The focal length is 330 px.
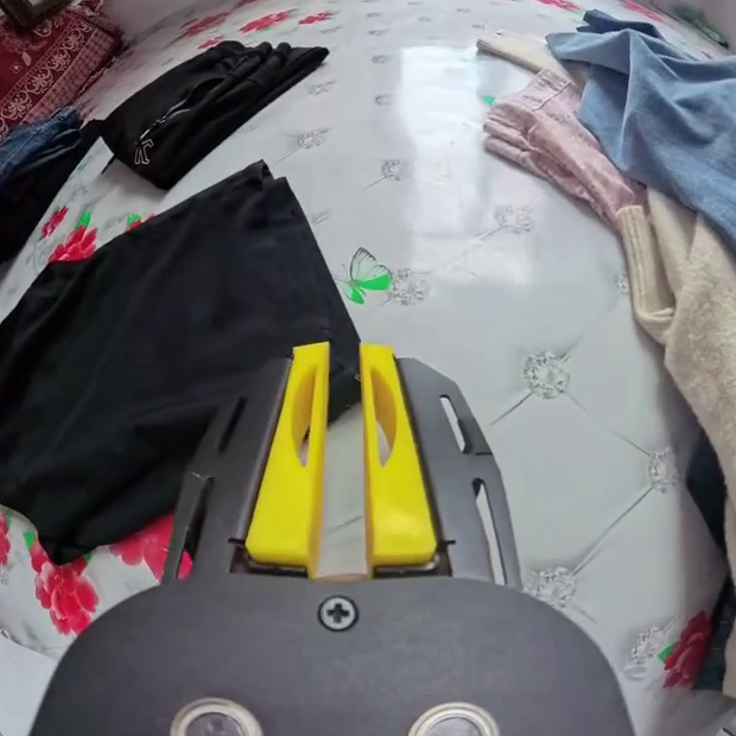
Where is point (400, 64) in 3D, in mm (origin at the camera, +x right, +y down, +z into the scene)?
(73, -494, 408)

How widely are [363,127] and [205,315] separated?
313 millimetres

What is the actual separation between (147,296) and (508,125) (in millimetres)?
455

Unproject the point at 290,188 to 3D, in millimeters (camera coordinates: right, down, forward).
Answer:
(-82, -201, 328)

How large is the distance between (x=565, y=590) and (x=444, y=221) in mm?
332

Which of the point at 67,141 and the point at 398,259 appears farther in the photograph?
the point at 67,141

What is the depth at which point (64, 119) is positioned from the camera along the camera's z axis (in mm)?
419

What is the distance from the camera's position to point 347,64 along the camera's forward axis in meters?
0.43

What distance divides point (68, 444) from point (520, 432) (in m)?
0.42

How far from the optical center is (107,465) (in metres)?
0.24

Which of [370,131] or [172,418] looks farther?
[370,131]

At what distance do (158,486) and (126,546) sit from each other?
87 mm

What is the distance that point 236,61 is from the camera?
40.6cm

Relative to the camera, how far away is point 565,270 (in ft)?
0.89

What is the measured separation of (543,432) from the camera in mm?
233

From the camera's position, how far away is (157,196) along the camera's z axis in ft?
1.27

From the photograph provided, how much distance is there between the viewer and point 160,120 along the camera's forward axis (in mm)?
355

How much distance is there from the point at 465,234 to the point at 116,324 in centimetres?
37.9

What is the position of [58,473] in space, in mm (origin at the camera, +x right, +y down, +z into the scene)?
(-311, 114, 233)

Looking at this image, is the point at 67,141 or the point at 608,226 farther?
the point at 67,141

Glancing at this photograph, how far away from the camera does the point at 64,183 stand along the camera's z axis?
0.49 m
